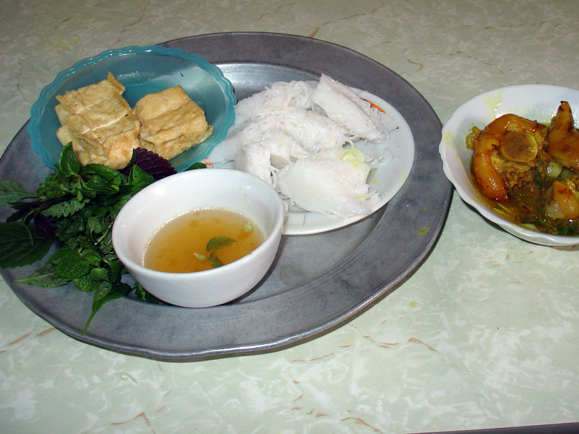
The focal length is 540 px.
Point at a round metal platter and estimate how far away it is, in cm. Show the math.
Pixel: (300, 262)
Endpoints: (64, 331), (438, 134)
Apparent span = √((438 − 64)² + (331 − 134)²) = 423 px
Real span ≈ 26.0 cm
Depth = focal length × real span ÷ apparent span = 540 × 26.0 ÷ 423 = 33.2 cm
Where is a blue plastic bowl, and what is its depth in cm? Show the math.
Pixel: (138, 85)
Endpoints: (33, 104), (231, 85)
Apparent span = √((231 − 33)² + (104 − 85)²) = 199 px
Real span ≈ 15.9 cm
Depth = focal length × real span ÷ apparent span = 540 × 15.9 ÷ 199 = 43.1 cm
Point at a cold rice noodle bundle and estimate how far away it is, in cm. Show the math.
Pixel: (307, 144)
Endpoints: (236, 117), (370, 169)
Apparent span = √((370 − 236)² + (169 − 117)²) = 144 px
Real span ≈ 10.5 cm
Depth = focal length × real span ÷ apparent span = 540 × 10.5 ÷ 144 = 39.4 cm
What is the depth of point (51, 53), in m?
0.520
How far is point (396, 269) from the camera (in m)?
0.314
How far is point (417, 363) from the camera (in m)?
0.299
